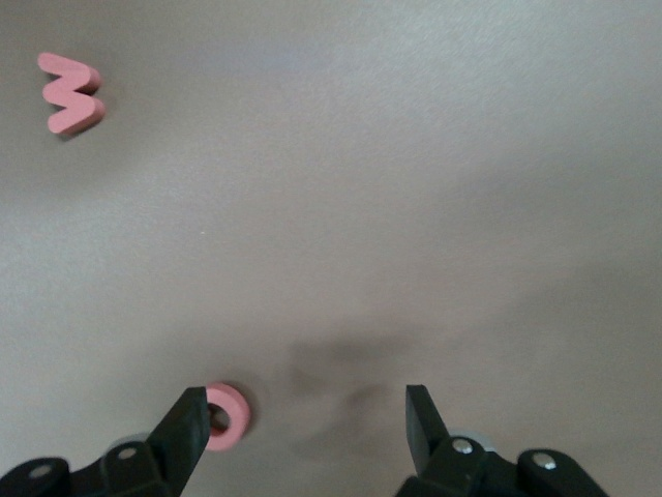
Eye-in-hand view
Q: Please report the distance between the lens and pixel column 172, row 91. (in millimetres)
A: 191 millimetres
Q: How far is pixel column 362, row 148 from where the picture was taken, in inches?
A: 7.4 inches
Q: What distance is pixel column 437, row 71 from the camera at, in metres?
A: 0.182 metres
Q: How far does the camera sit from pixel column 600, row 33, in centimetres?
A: 17.5 centimetres
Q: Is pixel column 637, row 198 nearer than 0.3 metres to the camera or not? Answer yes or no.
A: yes
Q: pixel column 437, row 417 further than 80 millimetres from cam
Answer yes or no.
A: yes
